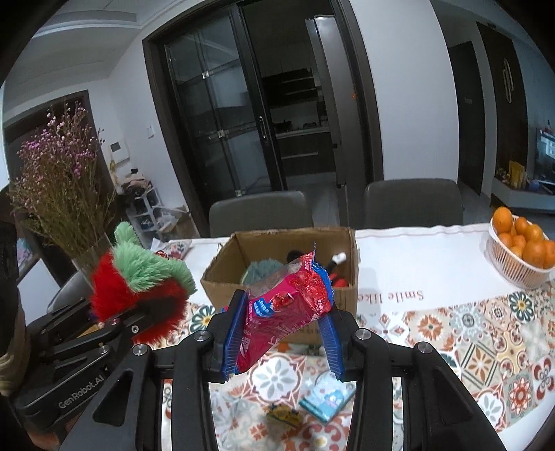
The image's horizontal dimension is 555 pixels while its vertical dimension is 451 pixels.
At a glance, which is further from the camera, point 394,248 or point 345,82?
point 345,82

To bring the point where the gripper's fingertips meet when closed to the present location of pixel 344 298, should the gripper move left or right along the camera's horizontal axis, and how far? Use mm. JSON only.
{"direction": "right", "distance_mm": 76}

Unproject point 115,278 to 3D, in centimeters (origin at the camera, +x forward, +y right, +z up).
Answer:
(9.7, -9.8, -2.3)

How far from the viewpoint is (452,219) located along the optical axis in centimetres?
54.1

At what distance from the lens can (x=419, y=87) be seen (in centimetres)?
83.0

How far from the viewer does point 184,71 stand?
1143 mm

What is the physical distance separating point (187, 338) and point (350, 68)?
1630 millimetres

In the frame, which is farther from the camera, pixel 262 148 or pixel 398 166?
pixel 262 148

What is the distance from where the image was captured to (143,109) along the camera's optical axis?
49.47 inches

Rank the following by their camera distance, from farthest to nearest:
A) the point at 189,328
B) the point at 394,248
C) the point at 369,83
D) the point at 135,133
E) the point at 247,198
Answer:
the point at 135,133
the point at 369,83
the point at 247,198
the point at 394,248
the point at 189,328

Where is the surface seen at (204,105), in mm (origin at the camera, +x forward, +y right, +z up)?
(1305, -569, 997)

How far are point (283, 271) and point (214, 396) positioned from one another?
31.7 centimetres

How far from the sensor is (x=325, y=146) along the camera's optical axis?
295.2cm

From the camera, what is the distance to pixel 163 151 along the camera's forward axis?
146.3cm

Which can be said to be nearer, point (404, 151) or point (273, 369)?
point (273, 369)

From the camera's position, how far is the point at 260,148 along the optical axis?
4.710 ft

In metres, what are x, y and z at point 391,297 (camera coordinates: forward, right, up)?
(0.379, 0.224, -0.117)

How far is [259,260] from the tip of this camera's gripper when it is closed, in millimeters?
310

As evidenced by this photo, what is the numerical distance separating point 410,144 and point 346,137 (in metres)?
0.475

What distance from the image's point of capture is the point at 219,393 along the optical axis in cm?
28.3

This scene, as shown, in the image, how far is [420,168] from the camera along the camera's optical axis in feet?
3.684

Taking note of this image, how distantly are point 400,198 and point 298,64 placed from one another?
308.5 cm

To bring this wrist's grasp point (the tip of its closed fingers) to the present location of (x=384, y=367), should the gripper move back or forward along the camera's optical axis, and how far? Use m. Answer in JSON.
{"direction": "back", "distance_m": 0.073}

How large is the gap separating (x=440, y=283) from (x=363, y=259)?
200 millimetres

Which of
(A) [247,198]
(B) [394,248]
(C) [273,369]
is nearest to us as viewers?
(C) [273,369]

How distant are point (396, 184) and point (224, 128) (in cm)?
128.9

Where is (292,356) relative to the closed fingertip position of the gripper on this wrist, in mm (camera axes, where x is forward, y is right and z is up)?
(200, 19, -165)
